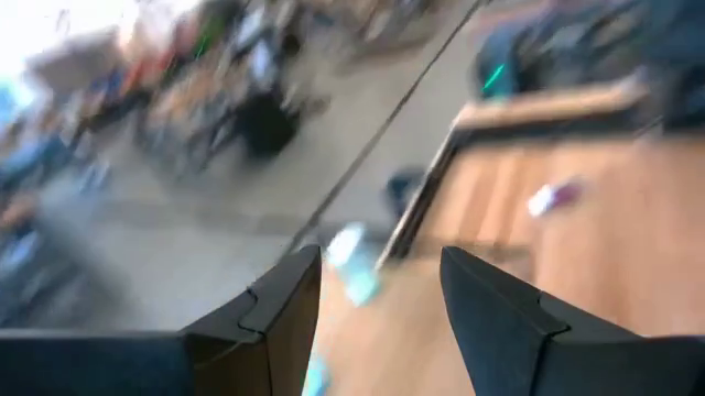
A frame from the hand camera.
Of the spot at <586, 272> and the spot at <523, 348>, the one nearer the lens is the spot at <523, 348>.
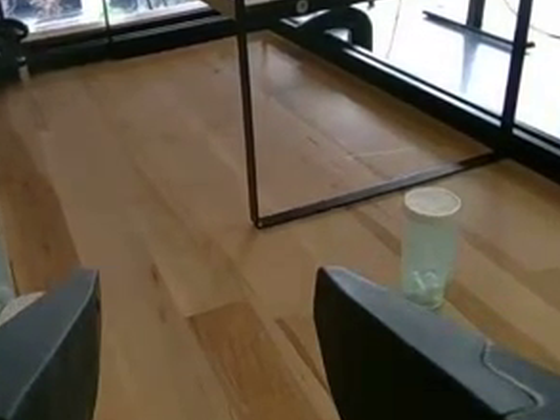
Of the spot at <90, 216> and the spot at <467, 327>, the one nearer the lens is the spot at <467, 327>.
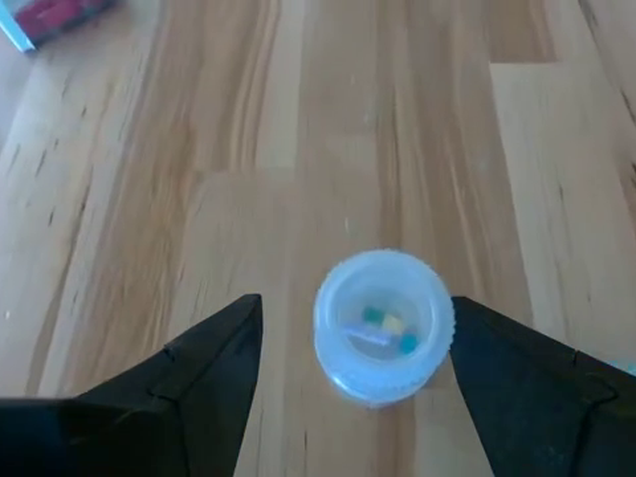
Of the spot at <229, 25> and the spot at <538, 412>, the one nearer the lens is the spot at <538, 412>.
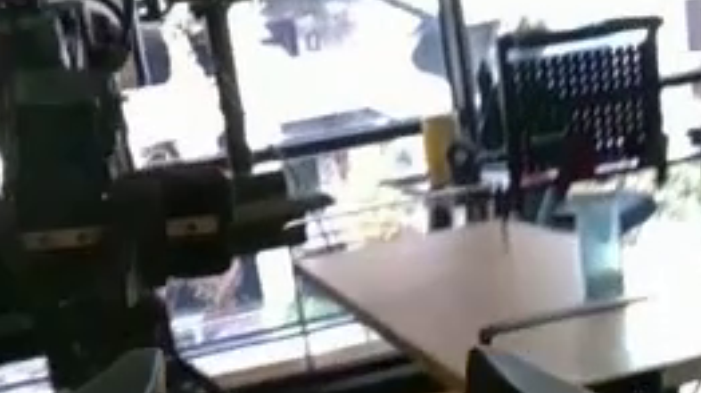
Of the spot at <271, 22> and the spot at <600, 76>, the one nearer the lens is the spot at <600, 76>.
